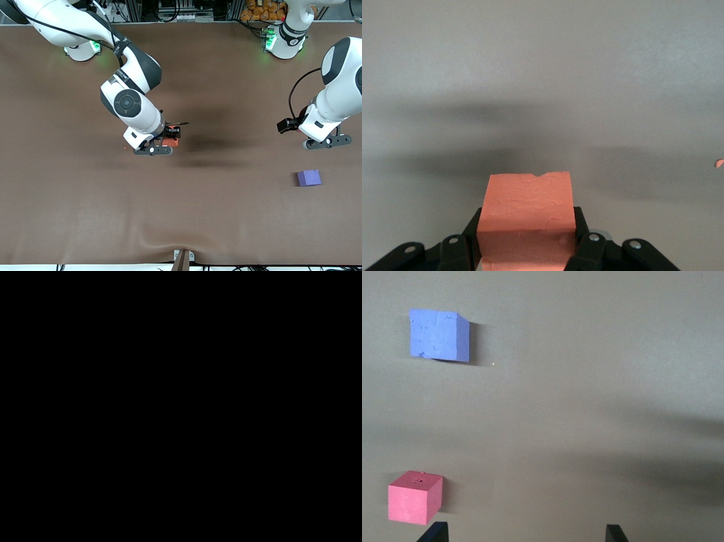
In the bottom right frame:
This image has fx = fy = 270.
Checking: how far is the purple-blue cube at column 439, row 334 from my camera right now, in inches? 13.4
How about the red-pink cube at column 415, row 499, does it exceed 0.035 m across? yes
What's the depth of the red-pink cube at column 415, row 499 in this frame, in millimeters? 402
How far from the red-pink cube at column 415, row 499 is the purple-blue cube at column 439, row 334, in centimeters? 24.3
